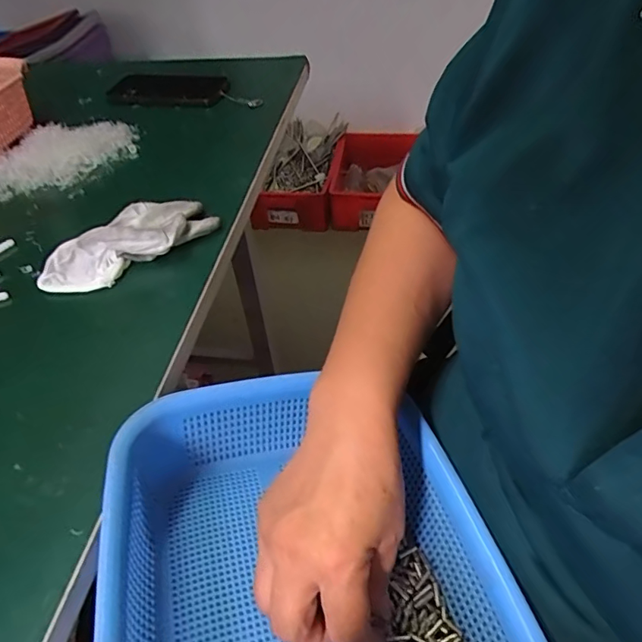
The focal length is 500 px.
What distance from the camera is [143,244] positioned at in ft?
1.41

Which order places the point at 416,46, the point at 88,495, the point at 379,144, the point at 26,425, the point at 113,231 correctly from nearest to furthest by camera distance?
the point at 88,495 → the point at 26,425 → the point at 113,231 → the point at 416,46 → the point at 379,144

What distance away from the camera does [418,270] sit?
1.159 ft

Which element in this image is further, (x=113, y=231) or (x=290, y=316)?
(x=290, y=316)

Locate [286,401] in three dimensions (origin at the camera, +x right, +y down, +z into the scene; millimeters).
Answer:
(-26, 60, 367)

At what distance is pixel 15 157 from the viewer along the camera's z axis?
21.78 inches

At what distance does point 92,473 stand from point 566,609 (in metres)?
0.28

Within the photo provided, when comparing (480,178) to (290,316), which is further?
(290,316)

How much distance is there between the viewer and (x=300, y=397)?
36.9cm

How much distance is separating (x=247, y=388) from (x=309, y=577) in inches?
5.44

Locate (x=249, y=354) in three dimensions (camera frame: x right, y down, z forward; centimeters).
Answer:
(-16.8, 7.8, 116.4)

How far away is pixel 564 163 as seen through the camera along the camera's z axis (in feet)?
0.67

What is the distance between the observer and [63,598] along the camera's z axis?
256 millimetres

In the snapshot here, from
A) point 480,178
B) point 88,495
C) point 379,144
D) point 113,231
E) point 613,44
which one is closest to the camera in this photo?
point 613,44

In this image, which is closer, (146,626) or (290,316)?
(146,626)

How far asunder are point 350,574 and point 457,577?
93 mm

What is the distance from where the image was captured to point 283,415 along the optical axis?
0.38 m

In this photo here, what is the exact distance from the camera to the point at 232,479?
372 mm

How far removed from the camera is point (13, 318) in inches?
16.29

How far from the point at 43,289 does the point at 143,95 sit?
352 mm

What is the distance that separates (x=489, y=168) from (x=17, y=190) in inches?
20.23

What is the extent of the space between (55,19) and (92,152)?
1.28 metres

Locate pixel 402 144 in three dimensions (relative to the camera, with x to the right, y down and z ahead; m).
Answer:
(0.297, -0.642, 1.835)
